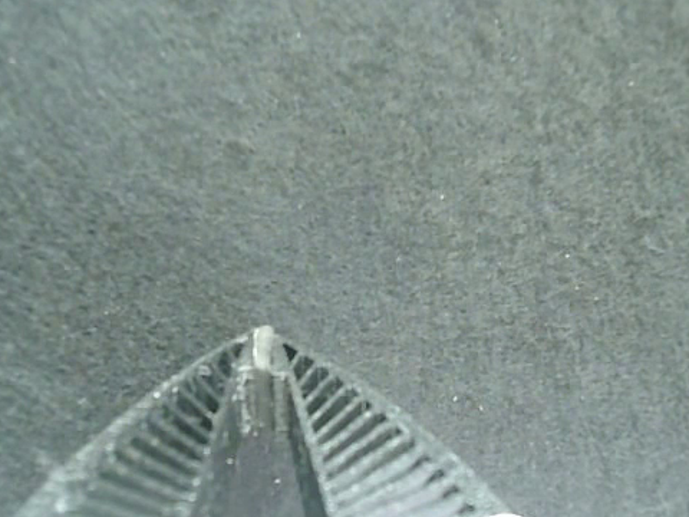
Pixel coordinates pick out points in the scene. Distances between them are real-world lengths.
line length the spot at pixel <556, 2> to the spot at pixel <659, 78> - 3.6 cm
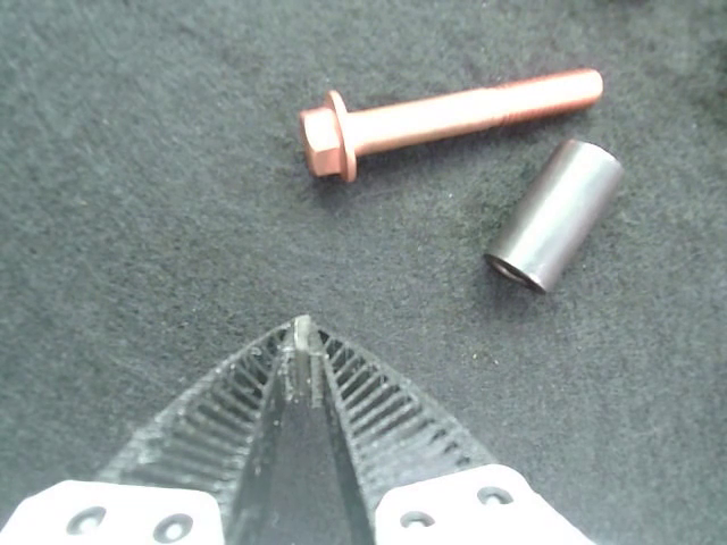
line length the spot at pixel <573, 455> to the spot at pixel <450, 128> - 8.9 cm
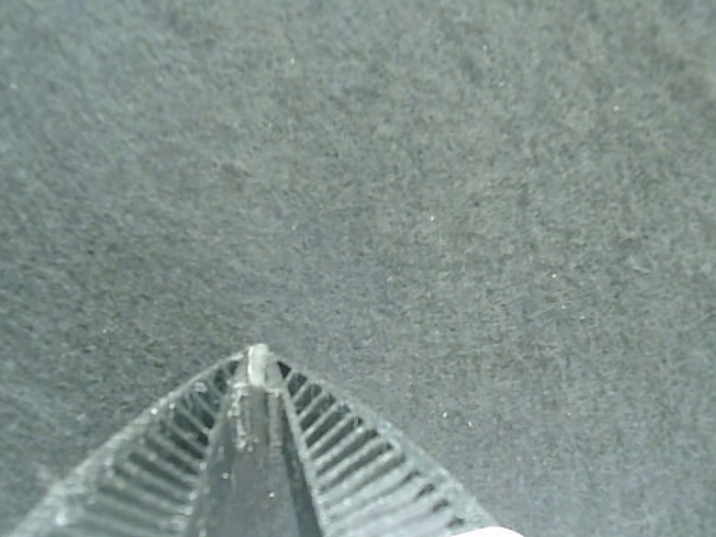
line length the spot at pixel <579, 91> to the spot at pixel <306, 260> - 9.2 cm
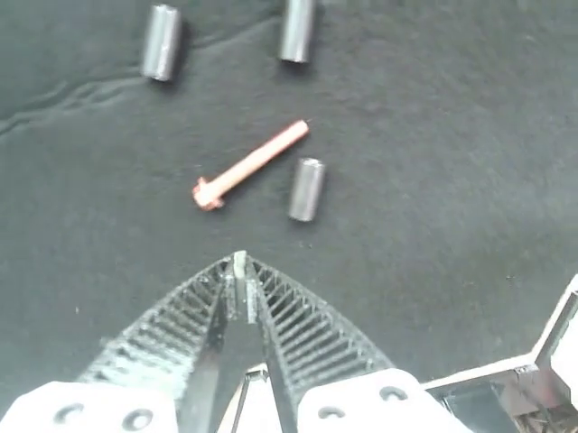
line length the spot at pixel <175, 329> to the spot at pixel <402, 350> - 20.1 cm
